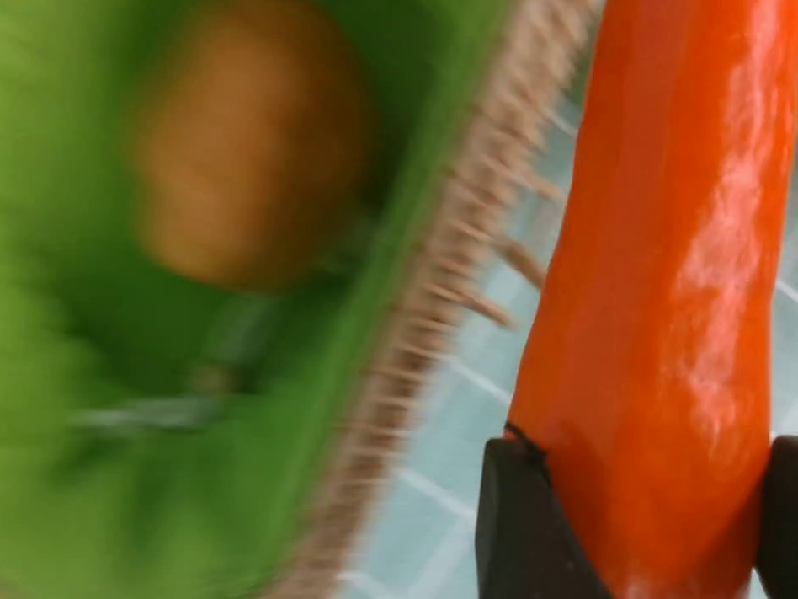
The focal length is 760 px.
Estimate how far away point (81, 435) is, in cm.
24.3
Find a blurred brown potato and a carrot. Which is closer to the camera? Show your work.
Blurred brown potato: pixel (247, 143), depth: about 22.3 cm
Carrot: pixel (657, 271), depth: about 10.3 cm
Comparison: 10.3 < 22.3
Closer to the camera: carrot
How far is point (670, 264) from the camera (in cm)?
10.3
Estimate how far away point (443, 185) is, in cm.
16.6
